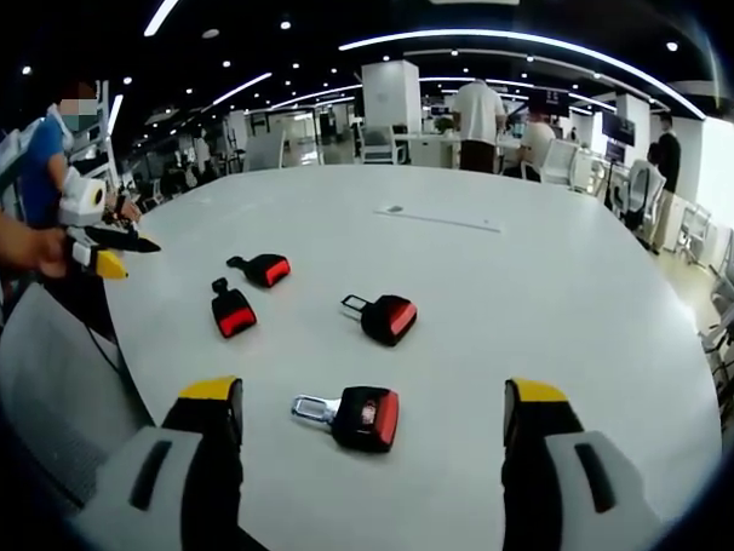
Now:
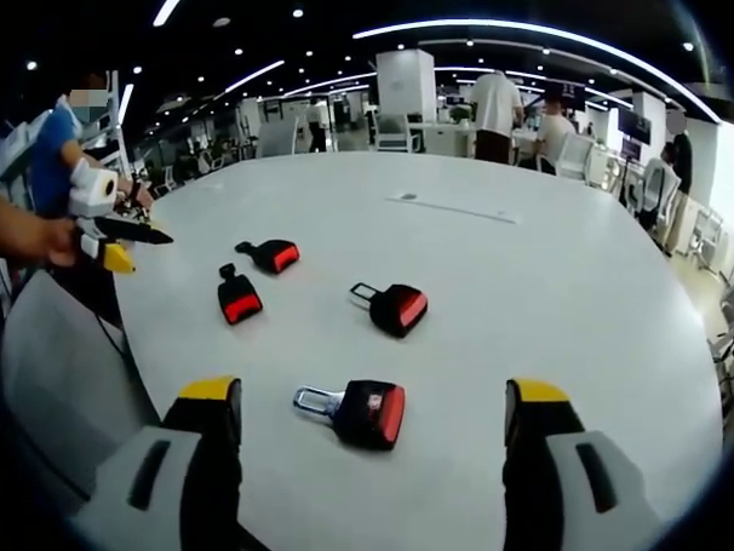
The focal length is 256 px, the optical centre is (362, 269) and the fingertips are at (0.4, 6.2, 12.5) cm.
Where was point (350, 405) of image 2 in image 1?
[346, 410]
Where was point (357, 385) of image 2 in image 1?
[353, 392]
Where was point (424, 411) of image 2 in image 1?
[419, 416]
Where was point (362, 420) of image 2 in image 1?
[358, 425]
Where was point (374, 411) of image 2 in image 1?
[370, 415]
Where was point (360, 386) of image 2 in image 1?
[355, 393]
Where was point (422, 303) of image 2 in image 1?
[411, 312]
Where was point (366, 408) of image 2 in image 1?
[361, 413]
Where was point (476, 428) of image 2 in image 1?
[470, 430]
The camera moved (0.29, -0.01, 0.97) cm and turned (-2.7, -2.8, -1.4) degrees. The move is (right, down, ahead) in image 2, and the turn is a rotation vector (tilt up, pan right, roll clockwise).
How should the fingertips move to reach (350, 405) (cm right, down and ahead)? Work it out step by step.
Same point in image 1: (346, 410)
Lens distortion: too large to triangulate
Estimated depth ≈ 17.1 cm
Right of the camera ≈ -0.9 cm
Down from the camera ≈ 10.1 cm
Offset = (right, down, depth) − fingertips = (-0.9, 10.1, 17.1) − (0.4, 6.2, 12.5) = (-1.3, 3.9, 4.6) cm
If I closed now, would that point be between the fingertips? no
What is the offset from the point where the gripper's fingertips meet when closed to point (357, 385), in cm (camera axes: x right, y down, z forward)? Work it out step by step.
Same point in image 1: (353, 392)
Lens distortion: small
With the camera's turn undone = (353, 392) rotated by (2.7, 2.8, 1.4) degrees = (363, 377)
Parallax in y = 377 − 385 = -8 px, too small to triangulate
Estimated depth ≈ 18.4 cm
Right of the camera ≈ -0.3 cm
Down from the camera ≈ 9.0 cm
Offset = (right, down, depth) − fingertips = (-0.3, 9.0, 18.4) − (0.4, 6.2, 12.5) = (-0.7, 2.8, 5.9) cm
If I closed now, would that point be between the fingertips? no
